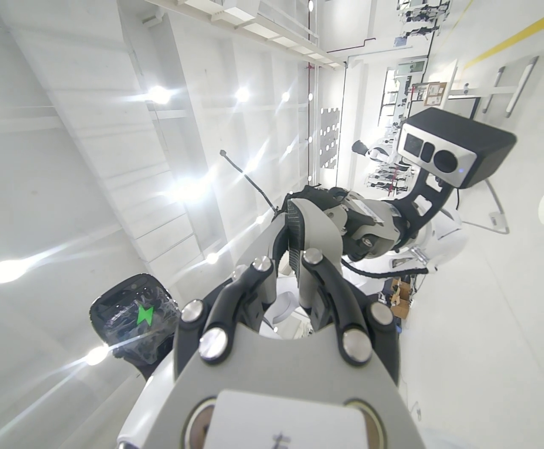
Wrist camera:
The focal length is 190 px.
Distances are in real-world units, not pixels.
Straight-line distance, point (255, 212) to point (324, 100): 6.00 m.
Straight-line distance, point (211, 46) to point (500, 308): 6.62 m.
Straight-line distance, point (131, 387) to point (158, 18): 7.92 m.
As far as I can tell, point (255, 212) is 6.71 m from the camera.
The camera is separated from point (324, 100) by 8.47 m.
